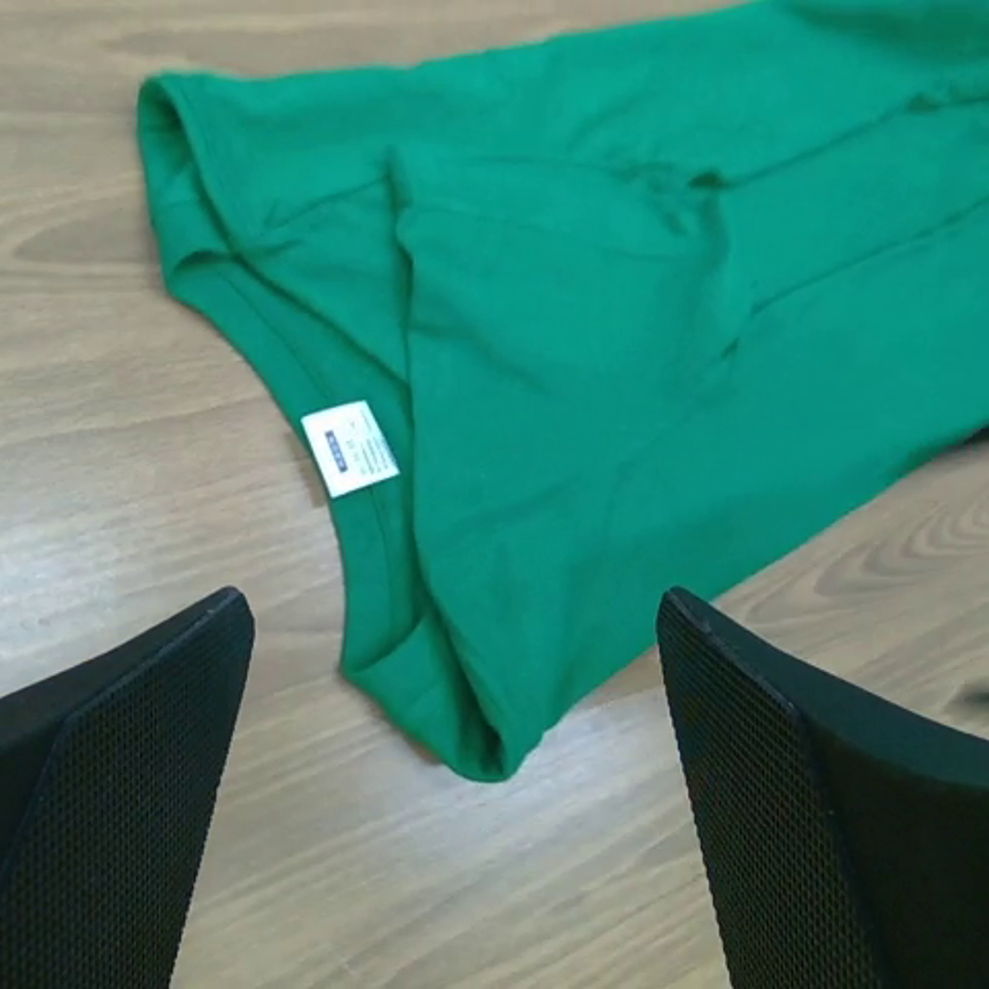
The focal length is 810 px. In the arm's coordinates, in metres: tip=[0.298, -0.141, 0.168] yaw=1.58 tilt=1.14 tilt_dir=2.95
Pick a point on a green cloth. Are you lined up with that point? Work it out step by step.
Green cloth: pixel (658, 287)
Spot straight below the gripper: (294, 644)
Error right in the image ≈ 0.158 m
Error up in the image ≈ 0.167 m
Image right, in the arm's axes = (cos(yaw), sin(yaw)) = (cos(1.58), sin(1.58)) = (-0.009, 1.000)
Image up, in the arm's axes = (-sin(yaw), cos(yaw)) = (-1.000, -0.009)
Move = error right × image right + error up × image up = 0.158 × (-0.009, 1.000) + 0.167 × (-1.000, -0.009) = (-0.168, 0.156) m
New position = tip + move = (0.298, -0.141) + (-0.168, 0.156) = (0.130, 0.015) m
Length of the move = √((-0.168)² + 0.156²) = 0.229 m
Lined up (within 0.02 m)? 0.229 ≥ 0.02, so no
